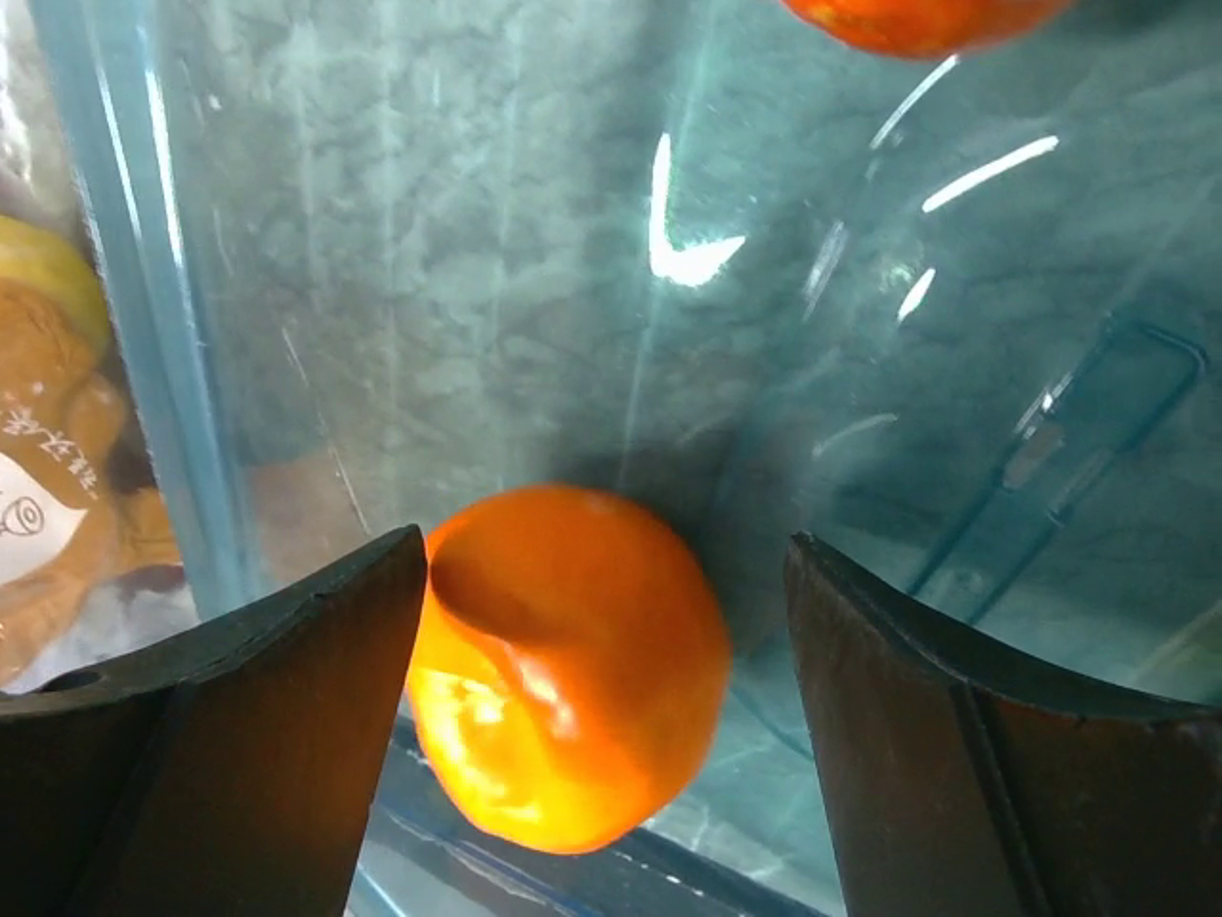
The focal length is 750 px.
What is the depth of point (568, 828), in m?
0.15
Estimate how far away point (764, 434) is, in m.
0.16
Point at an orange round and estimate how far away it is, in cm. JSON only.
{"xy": [884, 27], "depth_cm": 7.2}
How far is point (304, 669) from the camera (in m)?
0.10
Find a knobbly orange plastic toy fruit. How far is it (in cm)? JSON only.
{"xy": [569, 669], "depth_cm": 14.3}
